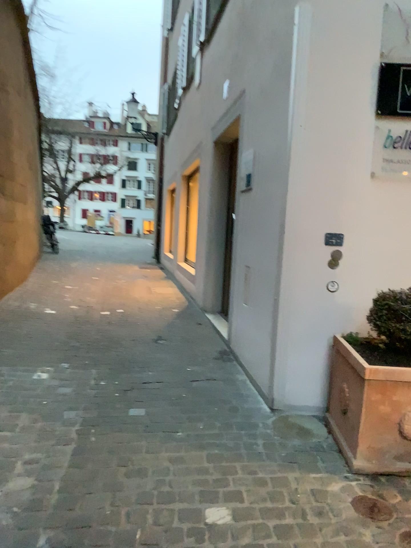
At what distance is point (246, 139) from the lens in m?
3.89

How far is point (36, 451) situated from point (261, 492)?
116 centimetres

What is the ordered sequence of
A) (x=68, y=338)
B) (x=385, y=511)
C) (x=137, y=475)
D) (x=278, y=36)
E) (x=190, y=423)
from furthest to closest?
(x=68, y=338) → (x=278, y=36) → (x=190, y=423) → (x=137, y=475) → (x=385, y=511)

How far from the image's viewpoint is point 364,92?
2.70 metres

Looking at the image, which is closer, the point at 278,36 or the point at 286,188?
the point at 286,188

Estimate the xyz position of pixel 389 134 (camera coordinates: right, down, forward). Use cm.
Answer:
(112, -81, 274)

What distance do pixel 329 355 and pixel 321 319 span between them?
226 mm

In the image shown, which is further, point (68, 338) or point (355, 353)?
point (68, 338)

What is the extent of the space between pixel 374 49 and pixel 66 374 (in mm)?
3010

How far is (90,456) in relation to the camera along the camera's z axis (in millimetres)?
2305

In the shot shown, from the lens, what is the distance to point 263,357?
9.50 ft

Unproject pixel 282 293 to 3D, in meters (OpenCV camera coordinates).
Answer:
(0.48, 0.16, 2.81)

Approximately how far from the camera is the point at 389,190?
2752 mm

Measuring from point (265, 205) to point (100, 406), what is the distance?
170 cm

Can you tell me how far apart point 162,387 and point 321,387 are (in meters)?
1.10

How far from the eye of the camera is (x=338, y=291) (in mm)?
2809

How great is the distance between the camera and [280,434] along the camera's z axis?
8.48 ft

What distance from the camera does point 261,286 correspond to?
3.00 meters

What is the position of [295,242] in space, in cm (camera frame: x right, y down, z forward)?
(56, -16, 279)

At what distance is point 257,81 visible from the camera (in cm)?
379

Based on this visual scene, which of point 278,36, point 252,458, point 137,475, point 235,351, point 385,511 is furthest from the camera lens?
point 235,351

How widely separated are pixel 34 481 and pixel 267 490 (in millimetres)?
1070
